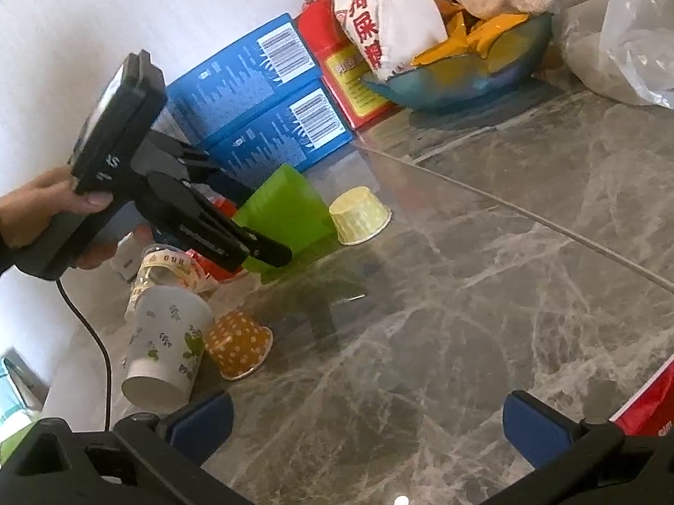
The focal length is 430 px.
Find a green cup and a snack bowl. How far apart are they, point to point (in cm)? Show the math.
Green cup: pixel (285, 210), depth ≈ 33.6 cm
Snack bowl: pixel (464, 66), depth ≈ 36.1 cm
Gap in the image plane ≈ 22.1 cm
Depth gap = 36.1 − 33.6 = 2.5 cm
Total distance = √(gap in the image plane² + depth gap²) = √(22.1² + 2.5²) = 22.2 cm
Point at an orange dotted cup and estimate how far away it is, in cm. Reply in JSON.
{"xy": [239, 349], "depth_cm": 27.8}
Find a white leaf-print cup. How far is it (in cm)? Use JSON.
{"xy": [165, 349], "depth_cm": 27.5}
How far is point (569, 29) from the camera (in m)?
0.327
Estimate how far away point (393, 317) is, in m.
0.255
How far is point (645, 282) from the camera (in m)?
0.177
